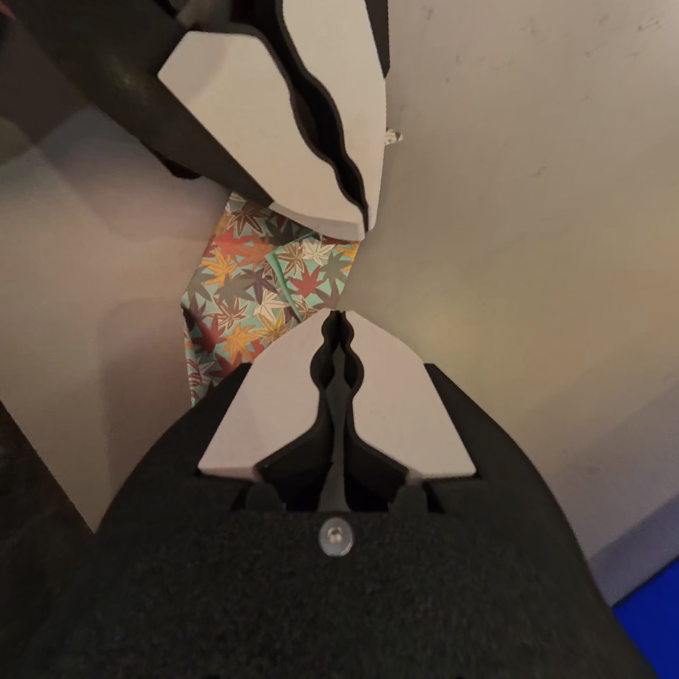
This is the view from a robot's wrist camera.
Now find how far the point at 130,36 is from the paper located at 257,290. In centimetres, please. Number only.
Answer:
9.0
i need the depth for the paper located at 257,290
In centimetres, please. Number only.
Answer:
14.2
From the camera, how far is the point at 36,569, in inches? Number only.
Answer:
5.5
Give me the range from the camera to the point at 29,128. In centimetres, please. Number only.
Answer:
13.2
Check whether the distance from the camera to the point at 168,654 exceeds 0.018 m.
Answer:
Yes
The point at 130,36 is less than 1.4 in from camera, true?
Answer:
No
